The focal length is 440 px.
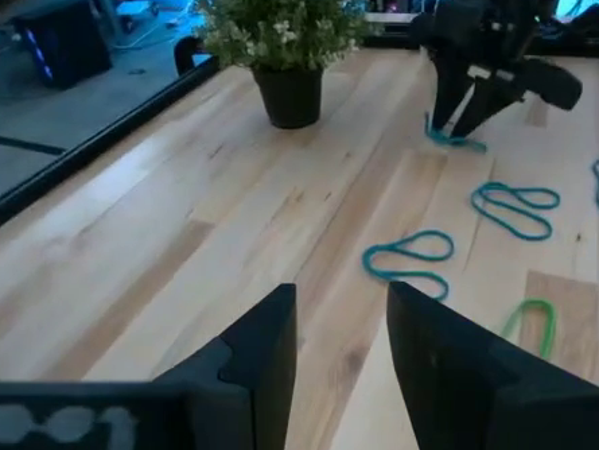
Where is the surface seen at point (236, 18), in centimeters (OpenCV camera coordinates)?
(-6.2, -20.3, 42.9)

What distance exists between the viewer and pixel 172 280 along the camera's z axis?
36.2cm

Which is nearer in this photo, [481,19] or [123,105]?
[481,19]

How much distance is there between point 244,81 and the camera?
2.202 ft

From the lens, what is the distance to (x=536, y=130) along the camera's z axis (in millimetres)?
472

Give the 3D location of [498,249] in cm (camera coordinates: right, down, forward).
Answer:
(15.9, 2.0, 34.4)

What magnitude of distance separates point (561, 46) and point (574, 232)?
15.66 inches

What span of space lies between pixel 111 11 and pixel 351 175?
3822mm

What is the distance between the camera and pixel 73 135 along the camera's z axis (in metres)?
2.532

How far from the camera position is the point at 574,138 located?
1.484 feet

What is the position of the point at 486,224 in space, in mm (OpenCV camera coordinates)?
(159, -1, 368)

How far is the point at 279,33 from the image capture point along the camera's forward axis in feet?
1.345

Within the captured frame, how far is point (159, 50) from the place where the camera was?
11.738ft

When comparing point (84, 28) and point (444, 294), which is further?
point (84, 28)

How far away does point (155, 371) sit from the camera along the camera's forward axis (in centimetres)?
29.7

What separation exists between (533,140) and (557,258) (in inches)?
7.04

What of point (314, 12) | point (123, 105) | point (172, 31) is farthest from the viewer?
point (172, 31)

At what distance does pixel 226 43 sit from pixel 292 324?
410 mm

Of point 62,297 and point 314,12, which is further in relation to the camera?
point 314,12

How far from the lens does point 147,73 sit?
318.2 cm

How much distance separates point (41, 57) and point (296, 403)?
3461mm

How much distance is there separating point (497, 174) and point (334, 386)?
270mm

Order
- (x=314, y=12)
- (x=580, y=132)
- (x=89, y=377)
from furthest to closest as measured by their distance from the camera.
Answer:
(x=580, y=132) → (x=314, y=12) → (x=89, y=377)
